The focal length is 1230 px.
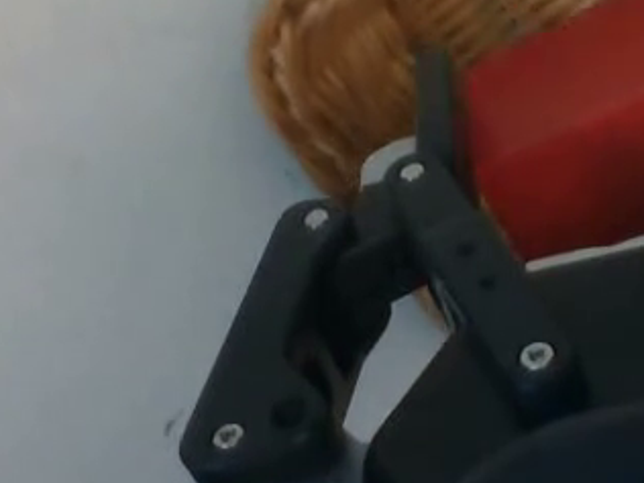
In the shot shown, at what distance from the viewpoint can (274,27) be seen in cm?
30.3

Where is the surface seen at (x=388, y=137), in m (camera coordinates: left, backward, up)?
(-0.018, -0.341, 0.029)

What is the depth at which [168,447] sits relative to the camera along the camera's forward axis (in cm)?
47.3

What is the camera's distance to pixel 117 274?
0.432 meters

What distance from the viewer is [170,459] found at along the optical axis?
47.7cm

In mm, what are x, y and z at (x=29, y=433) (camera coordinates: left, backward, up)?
(109, -475, -72)

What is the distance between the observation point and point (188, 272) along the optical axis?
0.429 meters

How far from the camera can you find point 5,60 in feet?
1.286

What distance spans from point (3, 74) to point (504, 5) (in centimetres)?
15.8

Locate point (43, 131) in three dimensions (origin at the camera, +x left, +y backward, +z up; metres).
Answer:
(0.088, -0.404, 0.035)

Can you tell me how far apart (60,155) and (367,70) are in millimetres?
118

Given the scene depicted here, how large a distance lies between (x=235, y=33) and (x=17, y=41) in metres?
0.067

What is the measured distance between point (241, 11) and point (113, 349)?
5.53 inches

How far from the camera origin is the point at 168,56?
386mm

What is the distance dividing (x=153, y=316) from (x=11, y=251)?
0.172ft

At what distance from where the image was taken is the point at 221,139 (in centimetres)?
40.0

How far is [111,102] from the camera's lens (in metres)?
0.396
